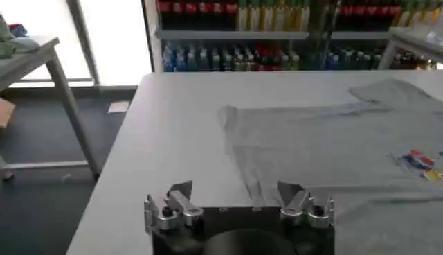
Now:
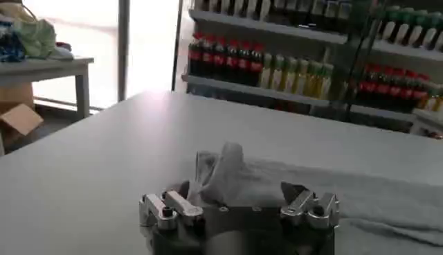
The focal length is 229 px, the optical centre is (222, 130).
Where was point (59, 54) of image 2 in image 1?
[23, 46]
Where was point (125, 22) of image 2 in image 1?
out of view
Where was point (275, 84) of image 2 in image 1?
[253, 24]
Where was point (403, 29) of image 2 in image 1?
out of view
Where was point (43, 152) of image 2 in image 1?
[110, 192]
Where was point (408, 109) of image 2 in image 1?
[384, 25]
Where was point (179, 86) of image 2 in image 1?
[155, 45]
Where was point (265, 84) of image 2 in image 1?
[243, 26]
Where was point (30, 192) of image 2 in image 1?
[131, 234]
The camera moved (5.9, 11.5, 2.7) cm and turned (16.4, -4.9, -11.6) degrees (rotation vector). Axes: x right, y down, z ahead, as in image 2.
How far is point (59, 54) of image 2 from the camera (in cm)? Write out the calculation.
Same point in image 1: (23, 46)
Lens distortion: small
Without the rotation = (23, 46) rotated by (-16.4, 4.9, 11.6) degrees = (80, 87)
Disparity in y = 87 - 54 = 33 px
Pixels from centre = 87 - 130 = -43 px
Depth = (focal length * move down - pixels from centre * move ahead) / disparity = (229 * 11.5 - (-43) * 2.7) / 33 = (2633.5 - (-116.1)) / 33 = 2749.6 / 33 = 83.3 cm
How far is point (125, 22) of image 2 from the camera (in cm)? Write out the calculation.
Same point in image 1: out of view, so can't triangulate
Depth ≈ 186.1 cm
